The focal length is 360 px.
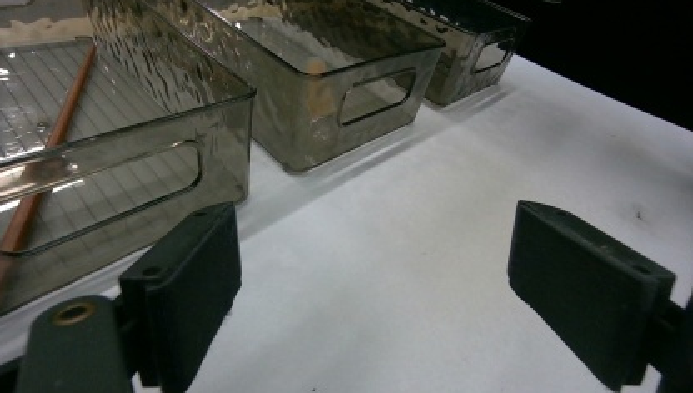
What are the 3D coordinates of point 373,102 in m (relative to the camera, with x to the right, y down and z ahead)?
(0.027, -0.092, 0.353)

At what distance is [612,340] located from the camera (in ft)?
0.229

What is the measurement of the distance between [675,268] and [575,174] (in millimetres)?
107

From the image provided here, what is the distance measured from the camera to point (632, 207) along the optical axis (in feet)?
1.036

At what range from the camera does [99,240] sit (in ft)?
0.533

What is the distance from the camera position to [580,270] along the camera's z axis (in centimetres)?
7.6

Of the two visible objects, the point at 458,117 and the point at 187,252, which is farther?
the point at 458,117

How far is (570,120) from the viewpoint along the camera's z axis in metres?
0.422

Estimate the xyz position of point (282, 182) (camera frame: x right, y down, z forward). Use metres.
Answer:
(-0.044, -0.010, 0.248)

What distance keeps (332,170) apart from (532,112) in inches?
11.10

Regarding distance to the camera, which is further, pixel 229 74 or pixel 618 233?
pixel 618 233

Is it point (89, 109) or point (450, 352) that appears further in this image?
point (89, 109)

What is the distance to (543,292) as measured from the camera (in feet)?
0.288

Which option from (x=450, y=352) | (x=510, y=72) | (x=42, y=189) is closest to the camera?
(x=42, y=189)

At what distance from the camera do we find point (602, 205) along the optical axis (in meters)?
0.308

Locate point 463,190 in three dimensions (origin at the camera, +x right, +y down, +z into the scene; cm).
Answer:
(9.2, -0.5, 28.3)

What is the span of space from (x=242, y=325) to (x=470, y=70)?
0.319 meters

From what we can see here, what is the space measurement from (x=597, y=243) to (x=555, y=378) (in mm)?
150

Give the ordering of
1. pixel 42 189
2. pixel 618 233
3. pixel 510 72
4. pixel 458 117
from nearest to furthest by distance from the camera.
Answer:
pixel 42 189 < pixel 618 233 < pixel 458 117 < pixel 510 72

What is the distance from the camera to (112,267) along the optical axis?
0.583 feet

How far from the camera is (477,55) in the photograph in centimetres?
34.9

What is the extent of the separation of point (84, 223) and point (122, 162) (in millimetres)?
70

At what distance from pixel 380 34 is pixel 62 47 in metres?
0.282
